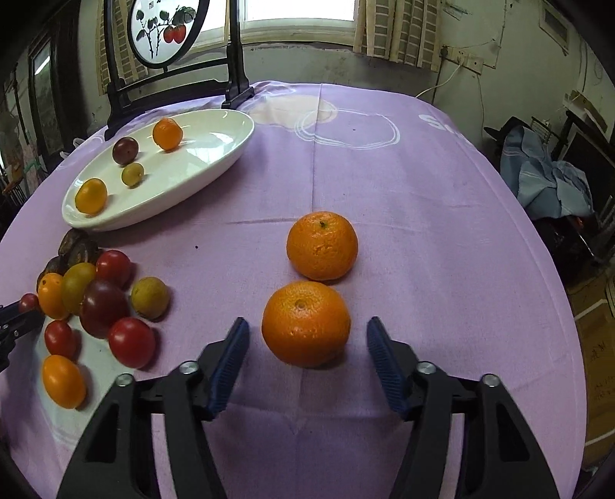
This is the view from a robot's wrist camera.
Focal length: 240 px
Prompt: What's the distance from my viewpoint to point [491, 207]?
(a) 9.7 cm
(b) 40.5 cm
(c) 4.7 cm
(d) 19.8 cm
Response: d

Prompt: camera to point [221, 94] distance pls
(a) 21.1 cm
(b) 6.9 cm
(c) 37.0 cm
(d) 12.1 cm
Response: c

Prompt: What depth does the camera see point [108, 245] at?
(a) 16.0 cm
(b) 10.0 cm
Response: a

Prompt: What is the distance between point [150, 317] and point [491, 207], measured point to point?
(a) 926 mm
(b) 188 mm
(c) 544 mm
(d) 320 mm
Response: d

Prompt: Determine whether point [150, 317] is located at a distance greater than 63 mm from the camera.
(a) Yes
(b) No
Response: a

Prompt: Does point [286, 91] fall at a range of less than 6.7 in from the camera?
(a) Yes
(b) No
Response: b

